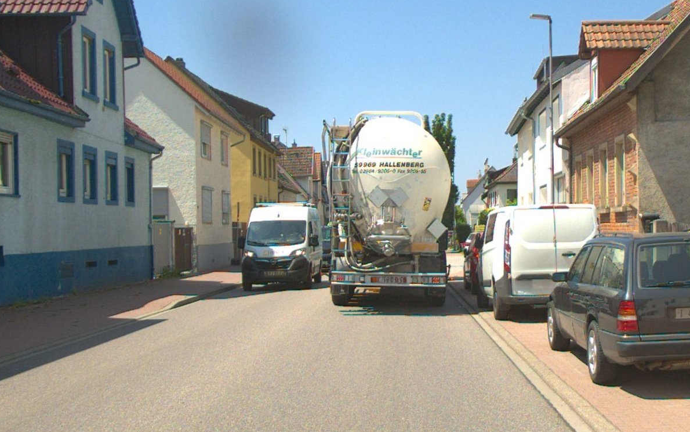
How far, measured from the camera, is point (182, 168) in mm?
40271

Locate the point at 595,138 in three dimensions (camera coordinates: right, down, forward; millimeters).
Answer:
(7163, -2109, 26302)

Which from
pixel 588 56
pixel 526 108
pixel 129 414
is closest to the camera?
pixel 129 414

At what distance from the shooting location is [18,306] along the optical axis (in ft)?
68.2

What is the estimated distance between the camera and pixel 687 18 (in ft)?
66.0

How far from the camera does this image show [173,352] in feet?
41.9

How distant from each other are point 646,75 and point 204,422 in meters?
15.4

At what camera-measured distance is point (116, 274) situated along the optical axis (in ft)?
93.5

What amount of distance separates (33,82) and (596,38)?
1489 cm

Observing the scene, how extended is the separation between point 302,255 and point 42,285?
801 centimetres

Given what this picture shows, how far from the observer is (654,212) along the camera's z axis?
67.7 ft

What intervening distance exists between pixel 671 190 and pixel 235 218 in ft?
119

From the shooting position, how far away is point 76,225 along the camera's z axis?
25.2 metres

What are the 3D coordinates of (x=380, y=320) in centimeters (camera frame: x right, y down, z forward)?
(66, 181, 1705)

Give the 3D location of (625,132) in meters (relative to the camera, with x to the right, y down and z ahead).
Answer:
(6.80, -1.94, 22.31)

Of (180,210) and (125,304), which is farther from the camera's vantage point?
(180,210)

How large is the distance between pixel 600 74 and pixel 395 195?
1028 centimetres

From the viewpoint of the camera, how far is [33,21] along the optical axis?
82.3ft

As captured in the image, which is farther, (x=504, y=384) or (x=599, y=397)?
(x=504, y=384)

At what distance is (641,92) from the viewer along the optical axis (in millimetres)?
20748

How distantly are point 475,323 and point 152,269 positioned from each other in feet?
60.0

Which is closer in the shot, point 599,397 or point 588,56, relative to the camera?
point 599,397

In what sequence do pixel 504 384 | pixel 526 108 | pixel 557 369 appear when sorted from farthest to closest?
pixel 526 108 → pixel 557 369 → pixel 504 384
